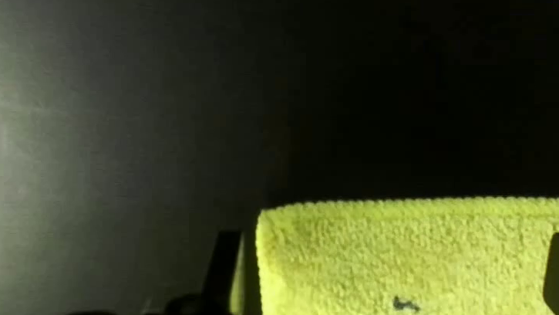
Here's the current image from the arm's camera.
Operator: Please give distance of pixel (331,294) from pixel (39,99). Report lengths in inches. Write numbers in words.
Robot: four inches
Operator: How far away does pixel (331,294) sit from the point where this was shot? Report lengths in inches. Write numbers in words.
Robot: seven inches
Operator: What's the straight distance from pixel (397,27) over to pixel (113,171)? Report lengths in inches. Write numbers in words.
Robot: four inches
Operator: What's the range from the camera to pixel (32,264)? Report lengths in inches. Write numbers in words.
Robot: seven inches
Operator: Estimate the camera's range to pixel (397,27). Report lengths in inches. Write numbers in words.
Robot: six inches
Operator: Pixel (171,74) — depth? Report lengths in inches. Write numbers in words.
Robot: six inches
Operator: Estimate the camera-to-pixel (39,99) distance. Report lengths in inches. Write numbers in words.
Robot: seven inches
